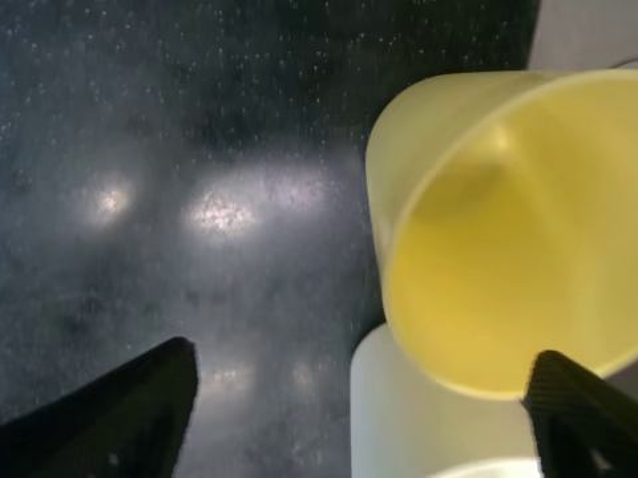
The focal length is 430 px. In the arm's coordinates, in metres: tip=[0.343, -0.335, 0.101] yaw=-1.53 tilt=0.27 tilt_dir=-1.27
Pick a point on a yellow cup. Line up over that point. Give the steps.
Yellow cup: at (550, 239)
Where the gripper would land: (301, 248)
Offset right in the picture ≈ 0.072 m
Offset up in the picture ≈ 0.018 m
Picture right, in the arm's axes = (cos(yaw), sin(yaw)) = (cos(-1.53), sin(-1.53)) = (0.041, -0.999)
Picture up, in the arm's axes = (-sin(yaw), cos(yaw)) = (0.999, 0.041)
Move = offset right × picture right + offset up × picture up = 0.072 × (0.041, -0.999) + 0.018 × (0.999, 0.041) = (0.021, -0.071) m
Target = tip + move = (0.343, -0.335) + (0.021, -0.071) = (0.364, -0.406) m
Length of the move = √(0.021² + (-0.071)²) = 0.074 m
Lined up before the move (within 0.02 m)? 0.074 ≥ 0.02, so no
